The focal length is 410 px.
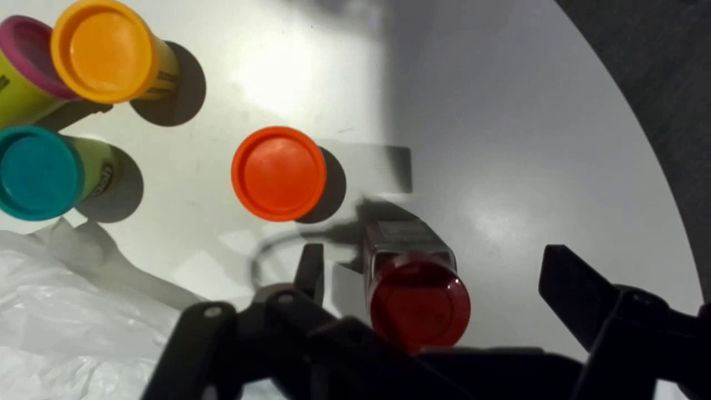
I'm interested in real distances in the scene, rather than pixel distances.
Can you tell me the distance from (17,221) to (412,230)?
266mm

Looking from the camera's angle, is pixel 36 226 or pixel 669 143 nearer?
pixel 36 226

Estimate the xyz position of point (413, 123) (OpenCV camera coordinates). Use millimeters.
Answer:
(37, -53, 269)

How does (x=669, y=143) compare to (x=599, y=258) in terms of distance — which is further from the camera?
(x=669, y=143)

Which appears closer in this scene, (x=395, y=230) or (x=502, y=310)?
(x=395, y=230)

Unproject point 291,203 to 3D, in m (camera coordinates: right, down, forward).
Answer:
(-0.036, 0.001, 0.225)

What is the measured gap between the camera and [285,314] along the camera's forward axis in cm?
10.8

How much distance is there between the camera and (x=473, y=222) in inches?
11.04

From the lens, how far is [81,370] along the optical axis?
0.284 meters

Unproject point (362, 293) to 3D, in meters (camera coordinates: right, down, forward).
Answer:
(0.004, 0.064, 0.289)

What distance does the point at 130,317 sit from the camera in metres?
0.256

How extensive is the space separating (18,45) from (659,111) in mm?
1342

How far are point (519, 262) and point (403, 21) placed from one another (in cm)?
18.0

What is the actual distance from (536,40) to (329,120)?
0.142m

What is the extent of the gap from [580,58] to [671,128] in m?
1.110

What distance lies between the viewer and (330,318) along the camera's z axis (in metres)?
0.101

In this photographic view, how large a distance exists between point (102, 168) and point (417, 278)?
0.201 m

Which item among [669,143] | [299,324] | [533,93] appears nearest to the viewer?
[299,324]

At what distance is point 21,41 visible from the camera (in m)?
0.220

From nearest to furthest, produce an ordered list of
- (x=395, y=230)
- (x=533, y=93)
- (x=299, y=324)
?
(x=299, y=324) → (x=395, y=230) → (x=533, y=93)

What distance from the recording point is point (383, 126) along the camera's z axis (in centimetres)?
27.0

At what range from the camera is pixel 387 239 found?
0.706ft

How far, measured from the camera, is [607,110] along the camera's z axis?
0.268 metres
